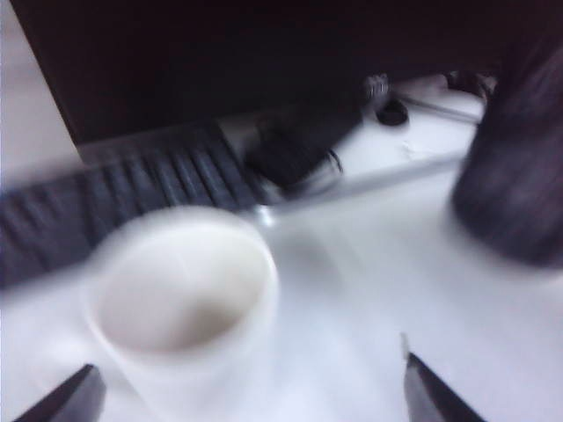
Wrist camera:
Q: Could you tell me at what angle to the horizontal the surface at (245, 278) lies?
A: 84 deg
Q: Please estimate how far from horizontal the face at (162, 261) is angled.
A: 82 deg
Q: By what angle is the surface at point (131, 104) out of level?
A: 90 deg
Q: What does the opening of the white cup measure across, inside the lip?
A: 7.7cm
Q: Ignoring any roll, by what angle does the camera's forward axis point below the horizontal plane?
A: 44 deg
